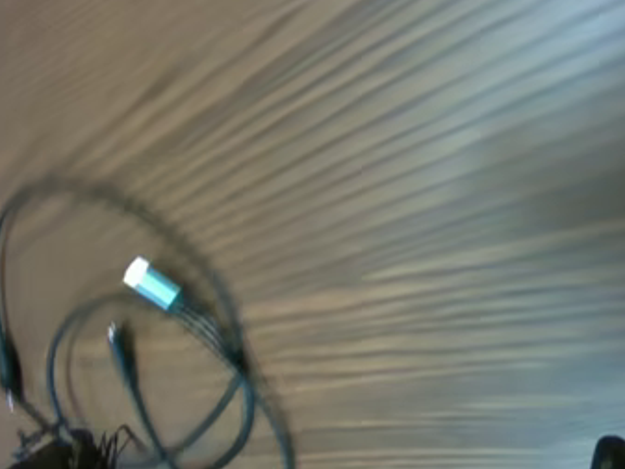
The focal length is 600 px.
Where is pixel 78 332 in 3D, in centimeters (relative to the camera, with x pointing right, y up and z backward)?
(-14.0, -5.9, -37.2)

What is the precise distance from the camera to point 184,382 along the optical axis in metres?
0.341

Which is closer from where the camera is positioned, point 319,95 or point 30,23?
point 319,95

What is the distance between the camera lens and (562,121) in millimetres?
218

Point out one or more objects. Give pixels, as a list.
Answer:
- cable coil (140, 367)

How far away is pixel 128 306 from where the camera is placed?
0.347 metres

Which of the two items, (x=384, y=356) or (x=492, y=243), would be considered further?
(x=384, y=356)

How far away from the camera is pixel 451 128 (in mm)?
238

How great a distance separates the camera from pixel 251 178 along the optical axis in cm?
28.8

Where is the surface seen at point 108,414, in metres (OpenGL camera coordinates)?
(-0.125, -0.111, -0.378)

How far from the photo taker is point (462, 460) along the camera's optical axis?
271 millimetres

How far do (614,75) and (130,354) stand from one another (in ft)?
0.947

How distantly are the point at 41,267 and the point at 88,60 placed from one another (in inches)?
5.18

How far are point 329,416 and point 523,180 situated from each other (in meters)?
0.151

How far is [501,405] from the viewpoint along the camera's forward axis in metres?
0.255

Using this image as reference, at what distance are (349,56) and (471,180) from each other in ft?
0.238

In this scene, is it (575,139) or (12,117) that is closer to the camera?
(575,139)

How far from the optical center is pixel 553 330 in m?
0.237
